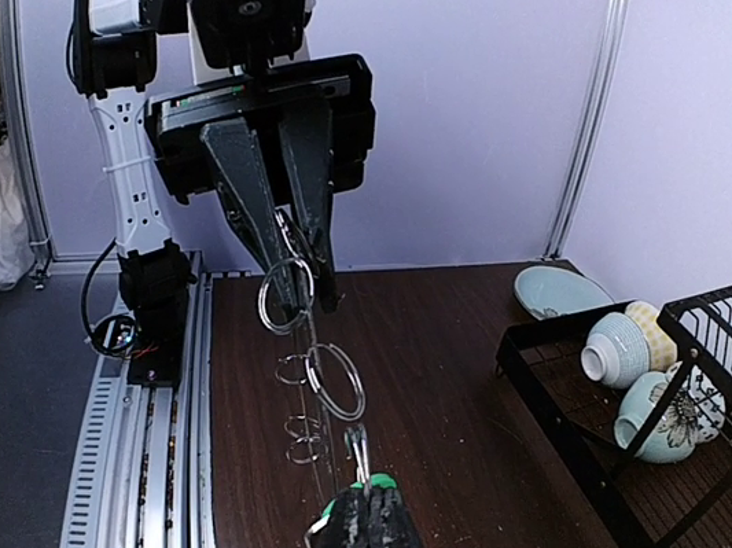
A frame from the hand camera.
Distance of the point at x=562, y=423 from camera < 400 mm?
no
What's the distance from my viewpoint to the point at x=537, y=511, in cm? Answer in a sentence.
The distance between the lens and the point at x=537, y=511 is 44.0 cm.
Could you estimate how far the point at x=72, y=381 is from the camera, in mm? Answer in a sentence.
The distance between the lens and the point at x=72, y=381 is 507 mm.
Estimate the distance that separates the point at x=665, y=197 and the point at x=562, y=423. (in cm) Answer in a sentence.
Going straight from the point at x=665, y=197 to the point at x=562, y=423 covers 44.2 cm.
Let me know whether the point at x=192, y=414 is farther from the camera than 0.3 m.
yes
